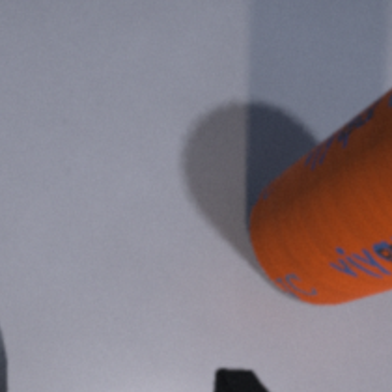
**Point (370,168) or point (55,79), farther from camera?**
point (55,79)

**Between point (153,58) and point (77,280), which is further from where the shot was taken?**
point (153,58)

**Point (17,107) — depth? (in centimetres) Just the number.**
29.8

**Let me know the depth of point (297,217). (in centimetres) Just the number.**
26.8

